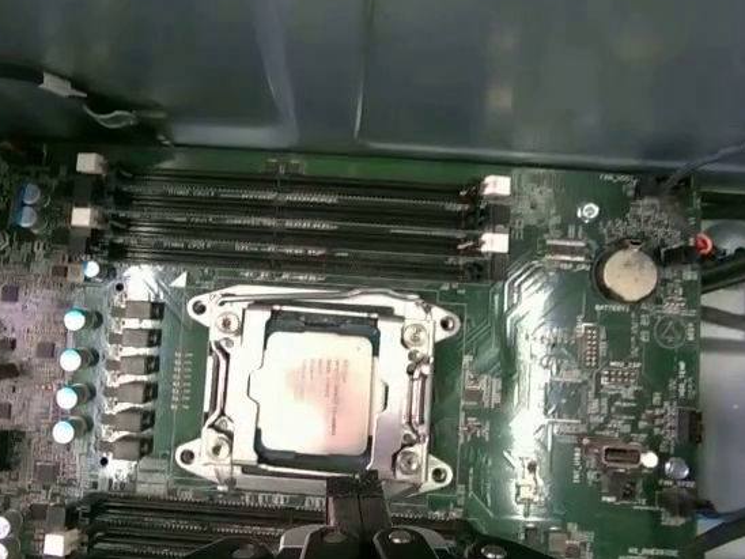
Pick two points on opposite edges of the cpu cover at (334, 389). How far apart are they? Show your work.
True size ≈ 8.2 cm
Edge pixels: (206, 384), (430, 394)
Size in the image = sqrt((430 - 206)^2 + (394 - 384)^2) = 224 px
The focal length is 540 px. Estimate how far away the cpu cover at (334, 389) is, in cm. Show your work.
Distance from the camera = focal length * true size / size in the image = 540 * 8.2 / 224 = 19.8 cm
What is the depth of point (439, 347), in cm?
20.3
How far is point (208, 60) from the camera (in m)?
0.149
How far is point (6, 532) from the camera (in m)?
0.193
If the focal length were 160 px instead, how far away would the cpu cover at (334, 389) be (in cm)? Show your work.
Distance from the camera = focal length * true size / size in the image = 160 * 8.2 / 224 = 5.9 cm
